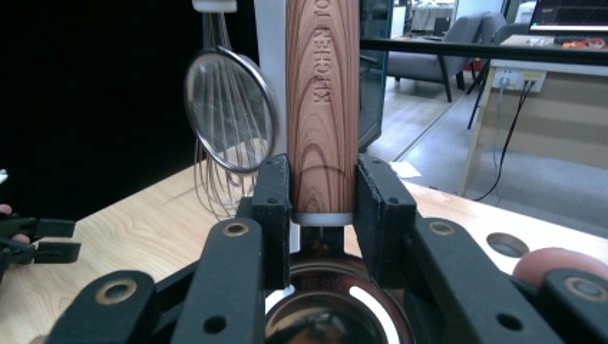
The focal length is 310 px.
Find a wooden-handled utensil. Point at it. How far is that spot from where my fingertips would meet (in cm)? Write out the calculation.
Where the fingertips would meet: pixel (327, 190), depth ~ 11.2 cm
Wooden-handled utensil: pixel (323, 108), depth ~ 9.6 cm
Forward = object depth - fingertip depth = 9.6 - 11.2 = -1.6 cm
Right of the fingertips ~ -0.3 cm
Down from the fingertips ~ -2.6 cm
Straight-line distance = sqrt(forward**2 + right**2 + down**2) = sqrt((-1.6)**2 + (-0.3)**2 + (-2.6)**2) = 3.1 cm
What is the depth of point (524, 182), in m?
1.716
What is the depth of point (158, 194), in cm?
54.6
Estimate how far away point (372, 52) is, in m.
1.739
